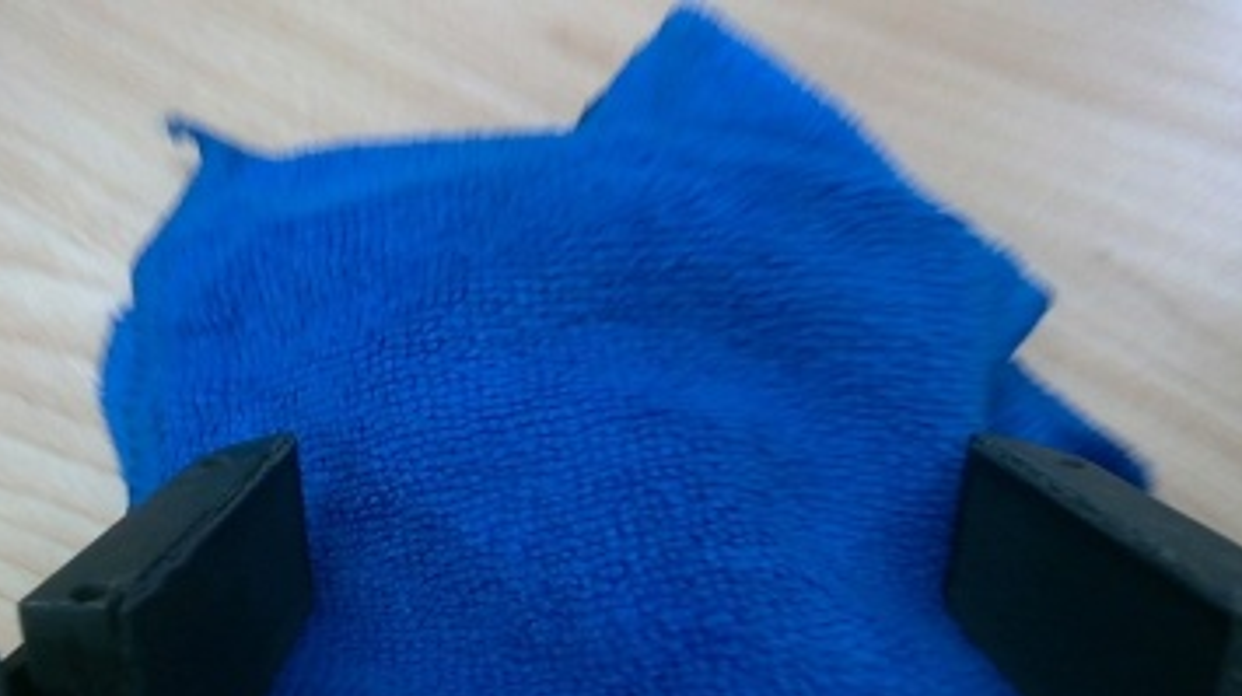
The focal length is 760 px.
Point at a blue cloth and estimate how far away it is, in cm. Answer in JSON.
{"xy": [621, 341], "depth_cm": 9.9}
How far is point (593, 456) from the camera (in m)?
0.093
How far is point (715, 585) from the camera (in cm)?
8.8
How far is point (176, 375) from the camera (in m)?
0.106
